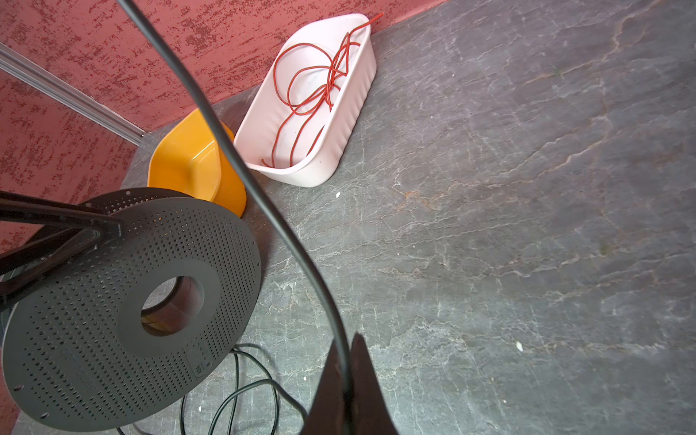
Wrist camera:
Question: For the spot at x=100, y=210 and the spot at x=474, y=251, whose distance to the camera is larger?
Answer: The spot at x=474, y=251

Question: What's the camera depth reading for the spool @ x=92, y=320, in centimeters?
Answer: About 19.3cm

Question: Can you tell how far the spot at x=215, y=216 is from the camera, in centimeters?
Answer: About 25.2cm

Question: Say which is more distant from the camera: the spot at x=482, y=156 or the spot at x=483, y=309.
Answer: The spot at x=482, y=156

